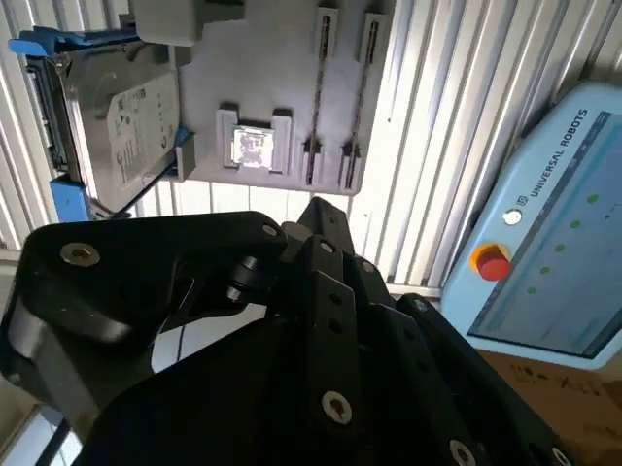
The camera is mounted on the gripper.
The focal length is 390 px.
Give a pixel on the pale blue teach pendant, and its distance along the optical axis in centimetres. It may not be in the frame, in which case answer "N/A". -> 554,244, 37.1 centimetres
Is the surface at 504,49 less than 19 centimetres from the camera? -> no
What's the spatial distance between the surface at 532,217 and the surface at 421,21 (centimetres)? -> approximately 20.0 centimetres
